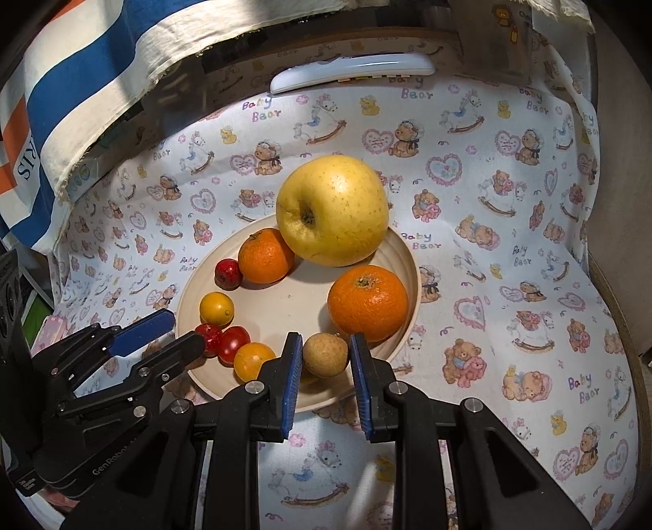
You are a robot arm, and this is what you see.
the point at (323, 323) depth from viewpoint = 0.178 m.
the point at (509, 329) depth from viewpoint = 0.154 m.
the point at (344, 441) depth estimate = 0.124 m.
